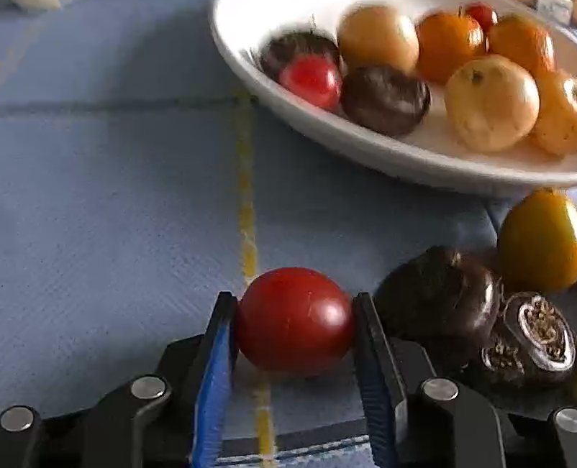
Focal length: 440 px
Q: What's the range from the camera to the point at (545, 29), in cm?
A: 27.1 cm.
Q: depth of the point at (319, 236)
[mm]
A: 171 mm.
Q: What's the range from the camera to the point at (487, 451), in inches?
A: 2.5 in.
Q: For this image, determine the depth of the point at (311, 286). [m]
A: 0.113 m.
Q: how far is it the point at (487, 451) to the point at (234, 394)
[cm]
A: 8.5 cm.
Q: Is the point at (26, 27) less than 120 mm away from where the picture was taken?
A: No.
